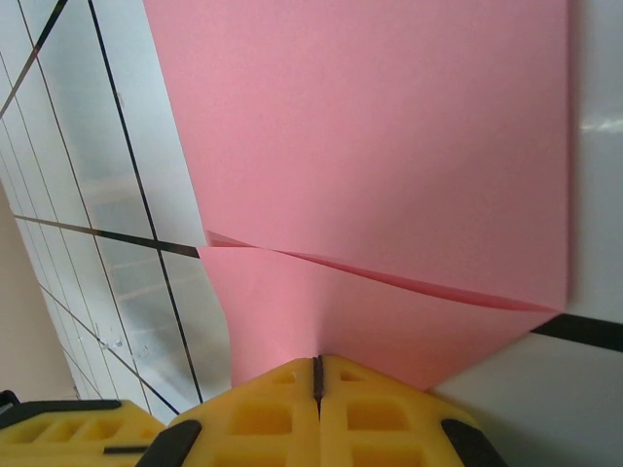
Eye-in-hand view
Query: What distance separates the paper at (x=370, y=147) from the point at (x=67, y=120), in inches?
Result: 7.6
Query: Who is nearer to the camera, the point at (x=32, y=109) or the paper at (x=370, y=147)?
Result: paper at (x=370, y=147)
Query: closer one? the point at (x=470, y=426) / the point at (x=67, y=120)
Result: point at (x=470, y=426)
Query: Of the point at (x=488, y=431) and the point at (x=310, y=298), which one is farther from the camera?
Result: point at (x=310, y=298)
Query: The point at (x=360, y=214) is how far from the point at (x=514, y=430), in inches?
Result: 1.8
